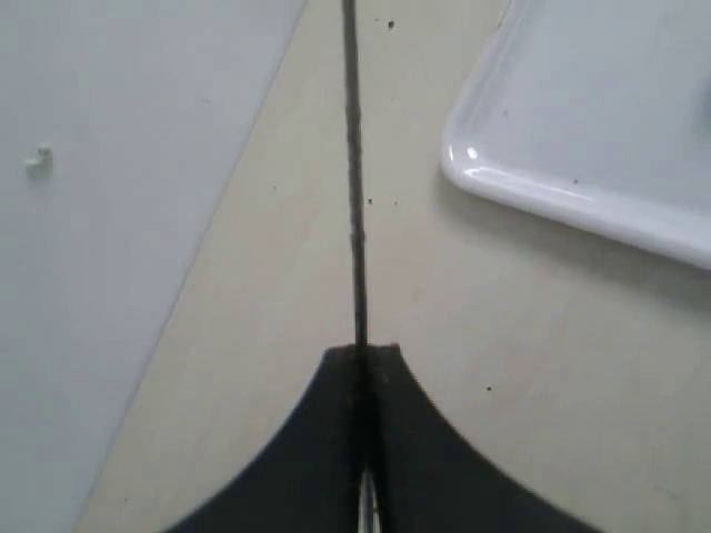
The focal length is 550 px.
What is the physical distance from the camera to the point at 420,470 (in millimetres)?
71

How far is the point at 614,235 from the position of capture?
0.211 metres

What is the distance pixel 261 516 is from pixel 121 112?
0.352 metres

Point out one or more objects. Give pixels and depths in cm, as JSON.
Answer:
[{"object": "metal skewer", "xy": [356, 200], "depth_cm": 32.9}, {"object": "white tray", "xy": [556, 189], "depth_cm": 23.8}]

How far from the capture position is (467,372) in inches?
9.41

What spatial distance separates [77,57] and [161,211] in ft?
0.373

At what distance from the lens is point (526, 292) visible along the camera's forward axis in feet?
0.767

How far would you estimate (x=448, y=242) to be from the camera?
270mm

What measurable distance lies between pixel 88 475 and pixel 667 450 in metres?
0.390

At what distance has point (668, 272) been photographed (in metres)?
0.200

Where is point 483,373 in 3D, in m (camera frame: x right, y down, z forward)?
(0.056, 0.056, 0.234)

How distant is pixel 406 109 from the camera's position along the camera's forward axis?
0.323m

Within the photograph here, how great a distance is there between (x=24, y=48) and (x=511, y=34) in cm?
26.9

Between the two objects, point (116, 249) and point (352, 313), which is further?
point (116, 249)

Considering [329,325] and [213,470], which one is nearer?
[329,325]

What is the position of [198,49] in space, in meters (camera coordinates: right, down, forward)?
(-0.109, -0.135, 0.387)

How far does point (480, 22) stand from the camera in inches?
12.05

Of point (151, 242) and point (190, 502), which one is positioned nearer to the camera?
point (190, 502)
